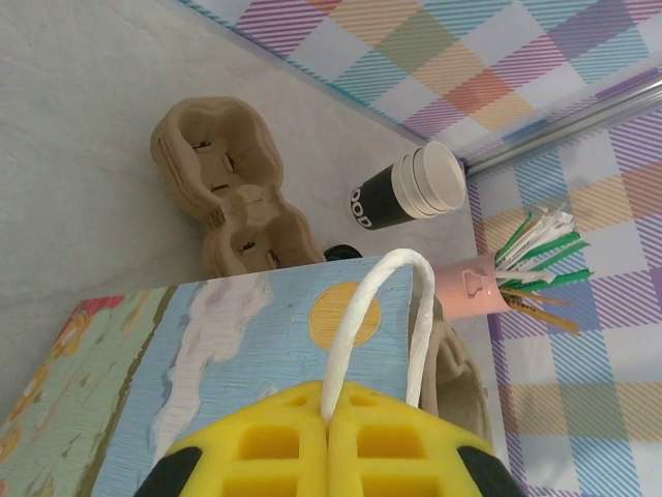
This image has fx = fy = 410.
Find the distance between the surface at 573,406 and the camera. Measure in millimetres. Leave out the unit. 709
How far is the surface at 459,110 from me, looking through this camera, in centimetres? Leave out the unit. 73.7
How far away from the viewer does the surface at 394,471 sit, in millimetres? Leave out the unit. 58
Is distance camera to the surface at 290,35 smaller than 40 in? Yes
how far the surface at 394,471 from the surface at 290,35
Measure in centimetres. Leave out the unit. 59.8
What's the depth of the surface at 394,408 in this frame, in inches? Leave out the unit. 3.0
